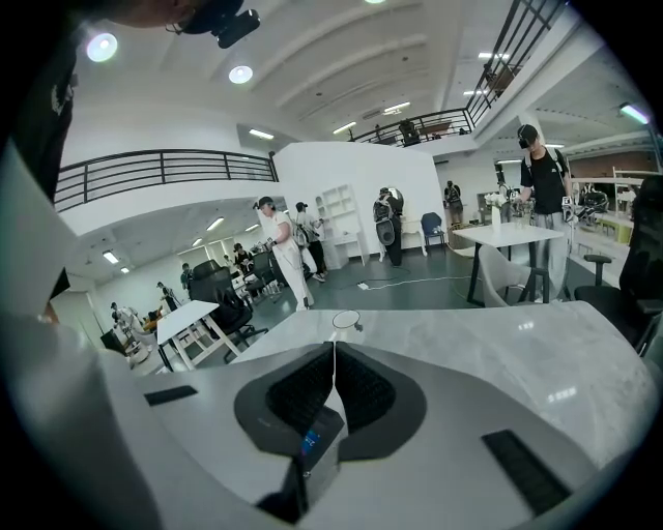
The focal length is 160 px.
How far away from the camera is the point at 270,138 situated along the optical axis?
195.27 inches

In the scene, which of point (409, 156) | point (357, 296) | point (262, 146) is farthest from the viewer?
point (262, 146)

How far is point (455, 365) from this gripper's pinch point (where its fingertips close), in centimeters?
36.8

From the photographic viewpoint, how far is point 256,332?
1.821m

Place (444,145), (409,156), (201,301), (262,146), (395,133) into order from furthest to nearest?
(262,146) → (395,133) → (444,145) → (409,156) → (201,301)

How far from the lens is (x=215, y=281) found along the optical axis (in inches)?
63.08

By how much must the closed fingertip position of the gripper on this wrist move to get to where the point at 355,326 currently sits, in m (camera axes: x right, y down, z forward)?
(0.067, 0.110, 0.287)

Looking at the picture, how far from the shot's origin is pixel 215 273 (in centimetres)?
163.8

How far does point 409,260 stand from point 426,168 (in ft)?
6.839

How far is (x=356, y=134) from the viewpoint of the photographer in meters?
6.489

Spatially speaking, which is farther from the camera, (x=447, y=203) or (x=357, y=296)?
(x=447, y=203)

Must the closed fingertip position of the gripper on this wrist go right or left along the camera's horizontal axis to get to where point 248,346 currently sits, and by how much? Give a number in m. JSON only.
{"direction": "left", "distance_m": 0.994}

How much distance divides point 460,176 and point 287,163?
5.789 meters

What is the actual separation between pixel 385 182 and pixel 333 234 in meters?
1.814

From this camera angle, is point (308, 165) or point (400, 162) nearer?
point (400, 162)

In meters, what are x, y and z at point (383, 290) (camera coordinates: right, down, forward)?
(0.752, 0.379, 2.243)

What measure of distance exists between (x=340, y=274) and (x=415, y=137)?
510.1 centimetres

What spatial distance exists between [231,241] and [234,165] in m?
4.198

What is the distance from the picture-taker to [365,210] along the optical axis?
11.723 feet

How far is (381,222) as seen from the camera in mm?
2679

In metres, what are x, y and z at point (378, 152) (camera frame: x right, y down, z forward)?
(1.027, -2.550, 3.015)

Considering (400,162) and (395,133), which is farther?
(395,133)

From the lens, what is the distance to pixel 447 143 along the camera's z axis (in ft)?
11.115

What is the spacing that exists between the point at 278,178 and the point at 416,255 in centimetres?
430.9

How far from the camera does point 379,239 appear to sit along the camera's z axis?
2.823 metres

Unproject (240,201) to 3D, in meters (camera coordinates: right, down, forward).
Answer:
(-2.348, -1.620, 3.465)

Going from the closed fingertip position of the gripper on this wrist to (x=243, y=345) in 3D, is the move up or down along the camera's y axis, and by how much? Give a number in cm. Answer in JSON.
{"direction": "down", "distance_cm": 97.1}
